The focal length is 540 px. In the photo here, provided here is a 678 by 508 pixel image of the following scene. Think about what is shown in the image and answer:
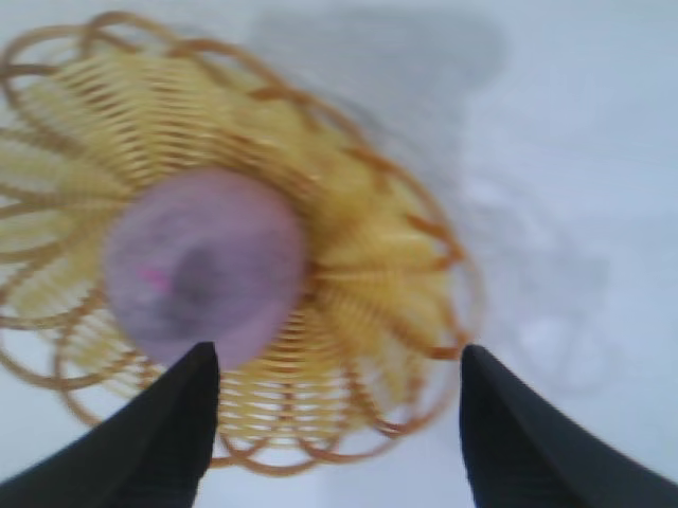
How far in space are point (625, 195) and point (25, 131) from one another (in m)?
0.214

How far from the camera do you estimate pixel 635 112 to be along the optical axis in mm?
193

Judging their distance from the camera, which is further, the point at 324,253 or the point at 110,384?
the point at 110,384

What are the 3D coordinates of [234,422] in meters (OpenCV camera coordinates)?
(-0.040, 0.067, 0.203)

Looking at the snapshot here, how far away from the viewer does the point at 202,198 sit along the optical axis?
0.174 meters

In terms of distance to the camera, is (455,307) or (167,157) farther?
(455,307)

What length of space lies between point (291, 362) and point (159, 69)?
0.113m

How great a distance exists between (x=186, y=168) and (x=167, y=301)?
0.046m

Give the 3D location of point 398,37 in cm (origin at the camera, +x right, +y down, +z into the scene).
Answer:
(2.0, -7.3, 19.3)

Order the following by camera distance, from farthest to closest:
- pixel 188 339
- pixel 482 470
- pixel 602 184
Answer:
pixel 602 184, pixel 188 339, pixel 482 470

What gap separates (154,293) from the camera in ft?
0.568

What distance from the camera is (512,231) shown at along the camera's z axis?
205 millimetres

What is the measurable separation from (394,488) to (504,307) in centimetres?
9.1

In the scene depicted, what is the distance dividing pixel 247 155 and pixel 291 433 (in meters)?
0.105

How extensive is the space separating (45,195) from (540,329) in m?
0.190

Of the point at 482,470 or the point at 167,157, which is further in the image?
the point at 167,157

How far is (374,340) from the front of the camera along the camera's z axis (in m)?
0.192

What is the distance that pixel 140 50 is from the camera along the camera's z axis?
18.5 cm

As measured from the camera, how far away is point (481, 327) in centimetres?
21.4

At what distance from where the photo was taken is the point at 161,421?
87mm

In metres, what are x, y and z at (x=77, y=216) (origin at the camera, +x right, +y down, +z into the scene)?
(-0.094, -0.009, 0.195)

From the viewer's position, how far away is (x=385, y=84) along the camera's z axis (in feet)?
0.646

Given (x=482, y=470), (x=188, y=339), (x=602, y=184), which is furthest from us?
(x=602, y=184)
